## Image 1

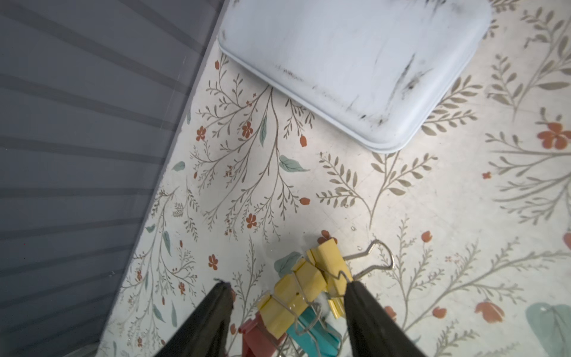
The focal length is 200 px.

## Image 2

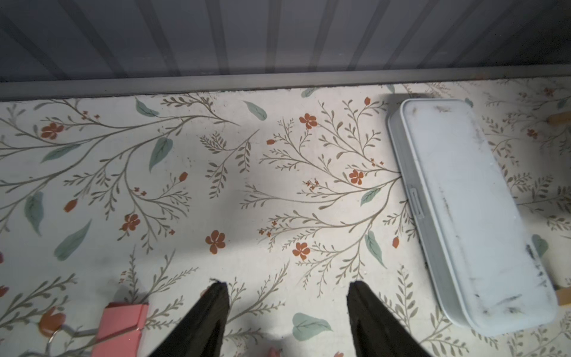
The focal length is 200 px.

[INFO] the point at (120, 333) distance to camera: 13 centimetres.
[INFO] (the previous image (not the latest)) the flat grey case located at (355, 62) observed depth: 13 centimetres.
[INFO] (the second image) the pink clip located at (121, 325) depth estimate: 13 centimetres.
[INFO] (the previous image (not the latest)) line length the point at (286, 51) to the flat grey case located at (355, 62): 6 centimetres.
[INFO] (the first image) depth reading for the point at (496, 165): 12 centimetres.
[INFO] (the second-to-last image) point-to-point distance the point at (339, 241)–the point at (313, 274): 3 centimetres.
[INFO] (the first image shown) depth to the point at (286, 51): 15 centimetres.
